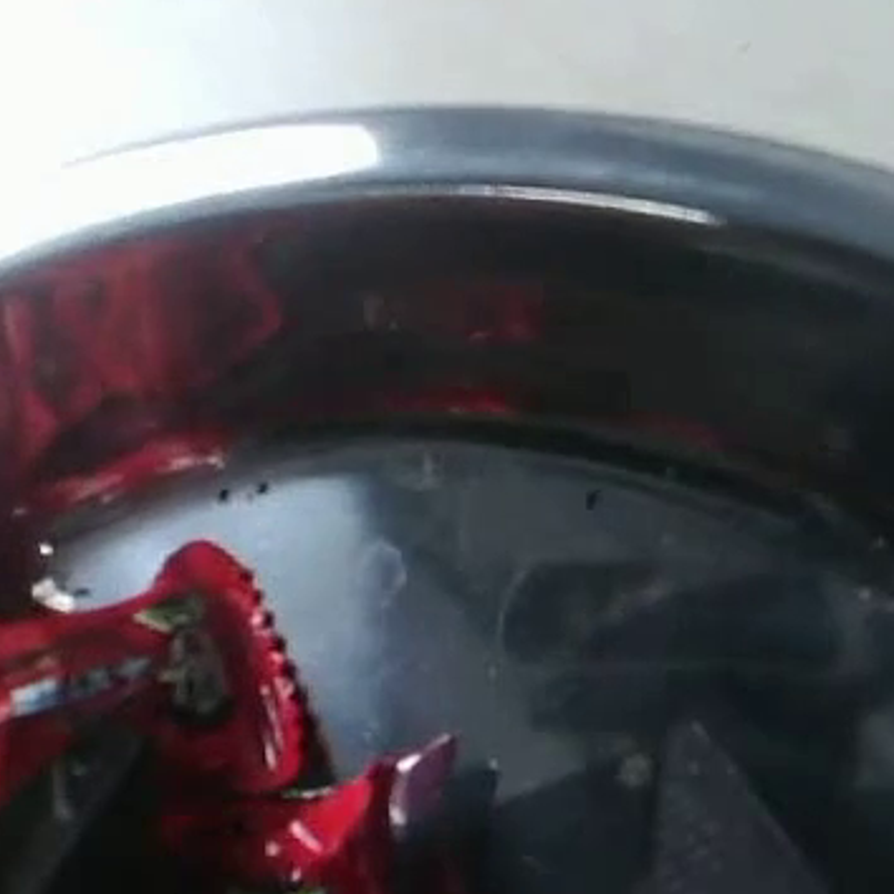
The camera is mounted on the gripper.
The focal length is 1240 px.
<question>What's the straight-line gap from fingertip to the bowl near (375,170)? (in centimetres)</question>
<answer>About 6.0cm.</answer>
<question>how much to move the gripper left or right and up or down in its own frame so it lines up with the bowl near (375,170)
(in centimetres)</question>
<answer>0.3cm left and 5.9cm up.</answer>
